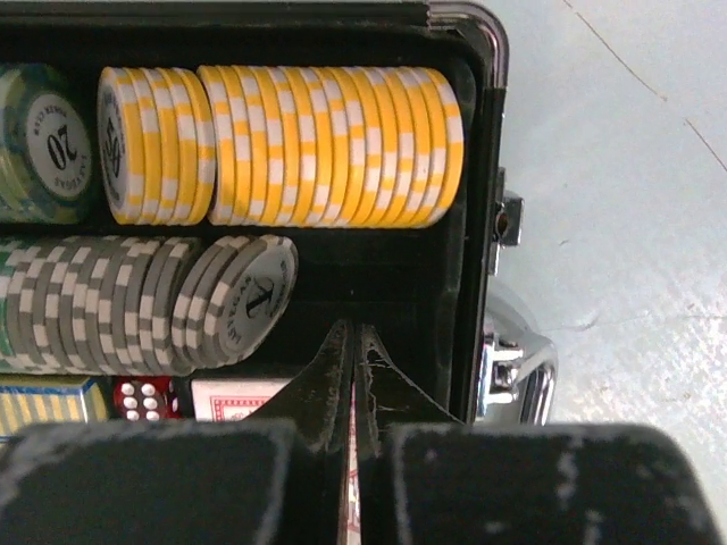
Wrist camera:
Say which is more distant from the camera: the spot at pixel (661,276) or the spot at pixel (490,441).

the spot at pixel (661,276)

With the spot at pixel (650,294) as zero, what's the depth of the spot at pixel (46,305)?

-4.8 centimeters

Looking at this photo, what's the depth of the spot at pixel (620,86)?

14.6 centimeters

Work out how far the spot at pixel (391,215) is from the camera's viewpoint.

11.8 centimeters

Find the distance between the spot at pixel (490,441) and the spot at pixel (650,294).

16.4 centimeters

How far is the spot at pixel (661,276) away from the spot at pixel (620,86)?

6.5 centimeters

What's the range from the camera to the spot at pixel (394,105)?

10.9 centimeters

